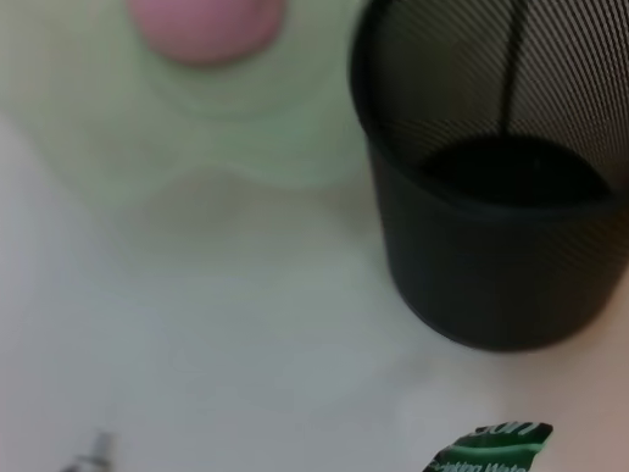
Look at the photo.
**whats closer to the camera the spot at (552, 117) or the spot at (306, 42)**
The spot at (552, 117), it seems.

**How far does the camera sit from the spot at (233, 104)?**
Estimated at 30.0 cm.

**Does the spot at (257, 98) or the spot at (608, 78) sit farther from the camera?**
It would be the spot at (257, 98).

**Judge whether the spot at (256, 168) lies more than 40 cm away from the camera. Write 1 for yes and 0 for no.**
0

